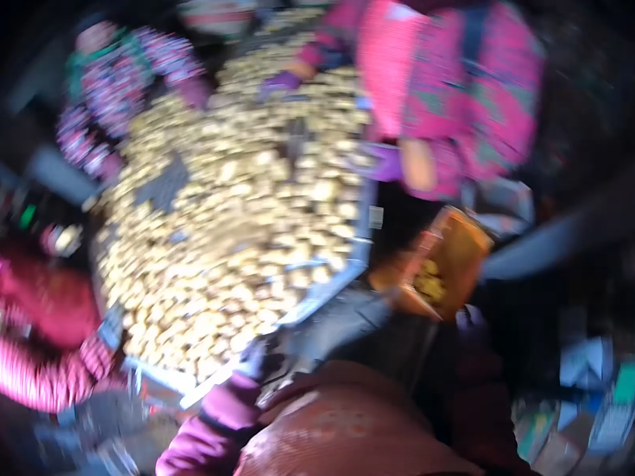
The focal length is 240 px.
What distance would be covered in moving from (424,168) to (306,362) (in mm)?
1077

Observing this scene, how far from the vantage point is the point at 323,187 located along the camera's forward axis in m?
0.538

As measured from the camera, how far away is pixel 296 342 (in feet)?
3.768

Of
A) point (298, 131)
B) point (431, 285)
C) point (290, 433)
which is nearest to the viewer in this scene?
point (290, 433)

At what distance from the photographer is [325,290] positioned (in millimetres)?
465

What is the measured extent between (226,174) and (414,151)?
1.439 feet

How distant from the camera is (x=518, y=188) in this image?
0.683 m

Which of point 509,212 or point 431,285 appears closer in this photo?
point 509,212

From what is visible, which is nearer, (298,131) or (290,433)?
(290,433)

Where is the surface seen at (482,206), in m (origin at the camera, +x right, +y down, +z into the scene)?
(0.641, -0.133, 0.794)

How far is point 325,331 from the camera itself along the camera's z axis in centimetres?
114.8

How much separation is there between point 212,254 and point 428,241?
22.53 inches

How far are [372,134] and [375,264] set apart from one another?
0.734m

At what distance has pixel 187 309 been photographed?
0.524 m

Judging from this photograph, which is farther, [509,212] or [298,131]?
[509,212]

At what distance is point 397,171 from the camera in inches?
17.37

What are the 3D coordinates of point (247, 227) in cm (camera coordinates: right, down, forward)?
(-16.0, -2.5, 54.5)

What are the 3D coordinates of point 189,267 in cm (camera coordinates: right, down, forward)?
(-31.6, 7.0, 54.2)

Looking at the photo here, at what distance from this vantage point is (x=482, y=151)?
355mm

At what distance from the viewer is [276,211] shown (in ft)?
1.778

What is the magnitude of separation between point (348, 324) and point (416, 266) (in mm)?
634

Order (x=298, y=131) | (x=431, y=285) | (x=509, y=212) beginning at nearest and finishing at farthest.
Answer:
(x=298, y=131) < (x=509, y=212) < (x=431, y=285)

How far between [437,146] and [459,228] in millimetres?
399
